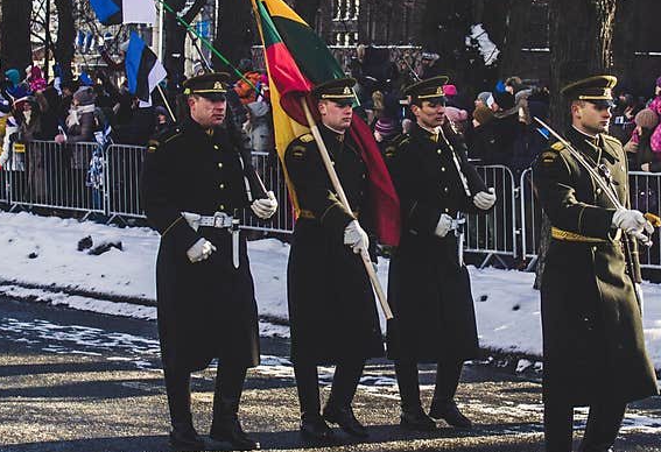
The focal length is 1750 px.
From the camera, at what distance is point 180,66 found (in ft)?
95.6

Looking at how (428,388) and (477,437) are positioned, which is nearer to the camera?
(477,437)

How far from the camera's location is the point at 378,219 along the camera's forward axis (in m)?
9.86

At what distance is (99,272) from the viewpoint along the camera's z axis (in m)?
17.6

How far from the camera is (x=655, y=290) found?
47.5 feet

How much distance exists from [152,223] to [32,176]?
541 inches

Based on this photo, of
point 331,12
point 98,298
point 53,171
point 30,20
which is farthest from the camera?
point 331,12

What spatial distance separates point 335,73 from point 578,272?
10.2ft

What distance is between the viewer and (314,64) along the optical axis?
10.8 meters

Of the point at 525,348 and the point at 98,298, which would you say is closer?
the point at 525,348

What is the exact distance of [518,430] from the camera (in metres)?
9.87

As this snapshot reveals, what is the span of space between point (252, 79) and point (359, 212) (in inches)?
373

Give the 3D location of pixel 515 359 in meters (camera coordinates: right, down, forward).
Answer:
(1.37, 0.98, 12.84)

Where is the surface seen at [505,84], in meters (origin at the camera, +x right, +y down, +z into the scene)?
(1.82, -1.48, 18.21)

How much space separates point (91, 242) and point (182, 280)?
980 cm

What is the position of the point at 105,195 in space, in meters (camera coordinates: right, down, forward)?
(-2.71, -0.37, 21.20)

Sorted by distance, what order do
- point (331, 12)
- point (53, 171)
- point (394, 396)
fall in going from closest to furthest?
1. point (394, 396)
2. point (53, 171)
3. point (331, 12)

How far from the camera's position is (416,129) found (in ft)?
32.9

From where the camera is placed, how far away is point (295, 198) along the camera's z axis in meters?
9.55

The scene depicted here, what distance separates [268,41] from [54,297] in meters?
6.86

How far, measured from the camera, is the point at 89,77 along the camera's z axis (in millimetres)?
23802

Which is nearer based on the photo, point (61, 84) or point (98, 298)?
point (98, 298)

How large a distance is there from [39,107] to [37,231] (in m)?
3.40
